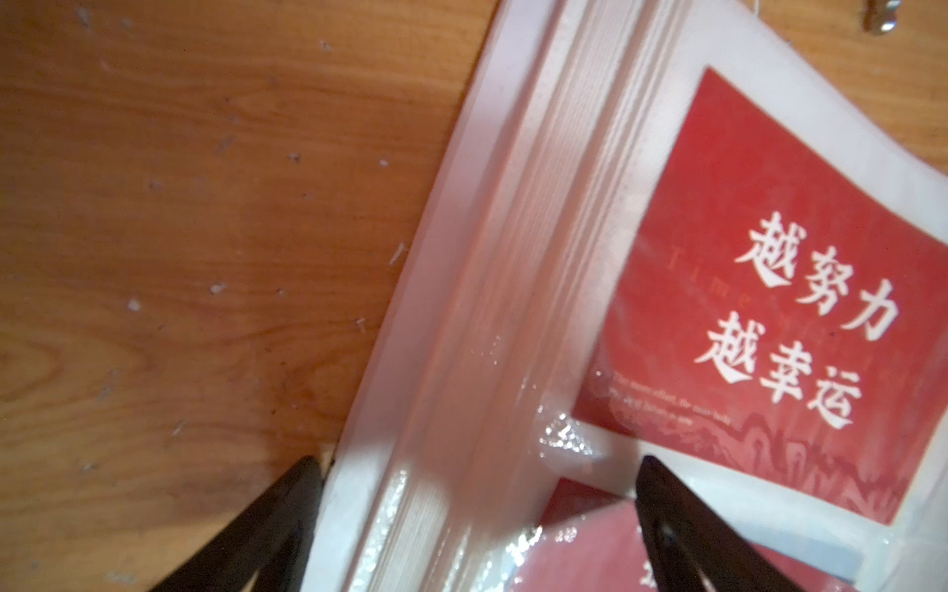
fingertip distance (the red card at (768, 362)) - 97 mm
